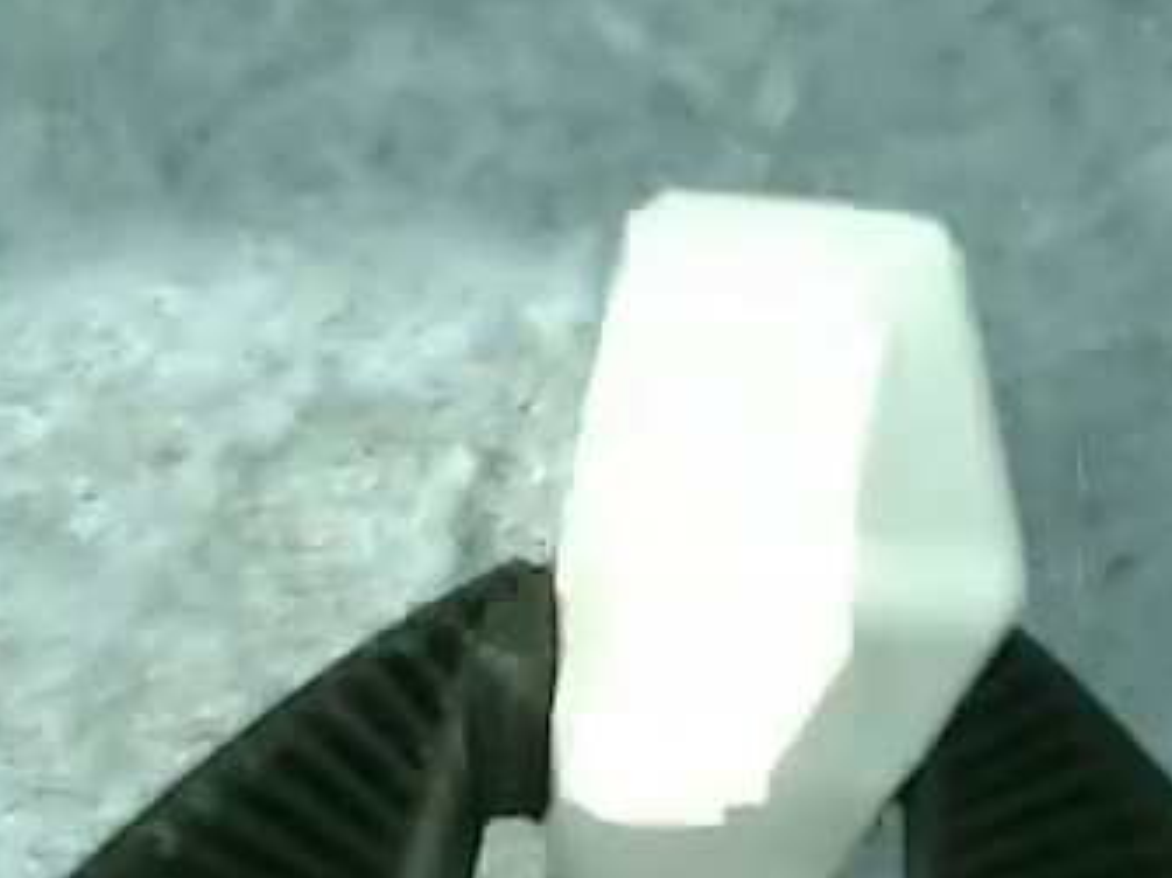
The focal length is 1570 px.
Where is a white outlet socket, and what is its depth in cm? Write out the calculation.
Pixel: (771, 501)
Edge pixels: (557, 548), (1021, 583)
Size in pixels = sqrt((1021 - 557)^2 + (583 - 548)^2) = 465 px
Physical size: about 3.4 cm
Distance from the camera = focal length * physical size / size in pixels = 1570 * 3.4 / 465 = 11.5 cm
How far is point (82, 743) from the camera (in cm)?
15.2
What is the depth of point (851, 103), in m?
0.122
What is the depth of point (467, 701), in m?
0.106
